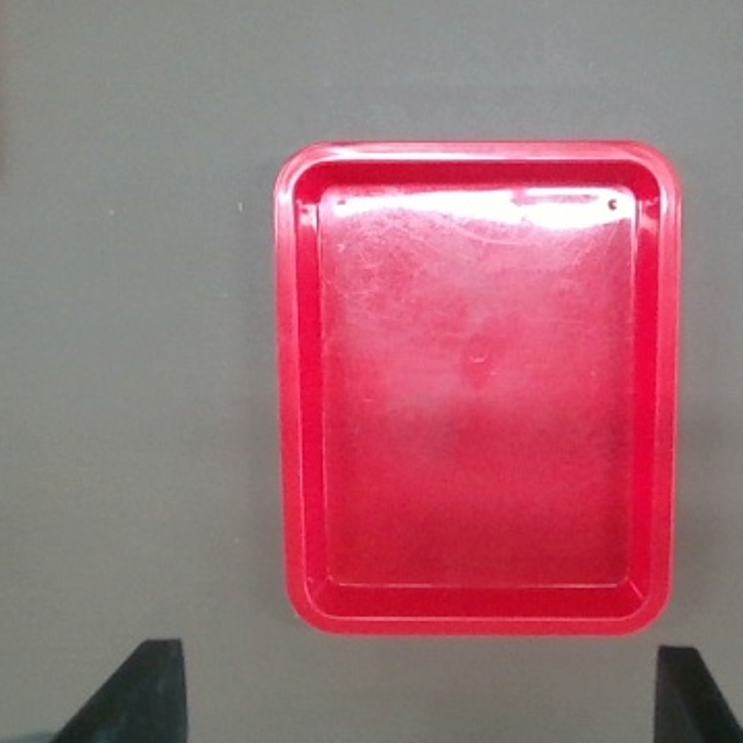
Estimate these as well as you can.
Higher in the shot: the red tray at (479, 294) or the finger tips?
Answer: the red tray at (479, 294)
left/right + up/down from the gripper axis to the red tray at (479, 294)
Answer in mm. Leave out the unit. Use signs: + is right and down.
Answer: [13, -67]
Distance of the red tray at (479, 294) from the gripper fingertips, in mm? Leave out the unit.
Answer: 406
